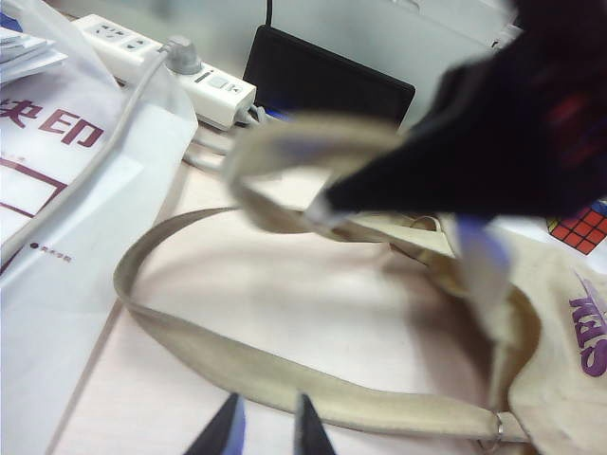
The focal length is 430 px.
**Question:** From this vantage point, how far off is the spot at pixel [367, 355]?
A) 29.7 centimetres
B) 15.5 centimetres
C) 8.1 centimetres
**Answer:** A) 29.7 centimetres

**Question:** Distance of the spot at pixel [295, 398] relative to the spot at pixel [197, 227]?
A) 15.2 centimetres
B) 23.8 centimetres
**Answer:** A) 15.2 centimetres

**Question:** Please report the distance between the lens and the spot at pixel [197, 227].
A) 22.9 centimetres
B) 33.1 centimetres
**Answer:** B) 33.1 centimetres

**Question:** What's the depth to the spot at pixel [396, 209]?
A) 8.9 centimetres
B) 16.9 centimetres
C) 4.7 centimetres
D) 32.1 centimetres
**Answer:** B) 16.9 centimetres

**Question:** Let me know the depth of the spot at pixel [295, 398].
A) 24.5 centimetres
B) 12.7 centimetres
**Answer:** A) 24.5 centimetres

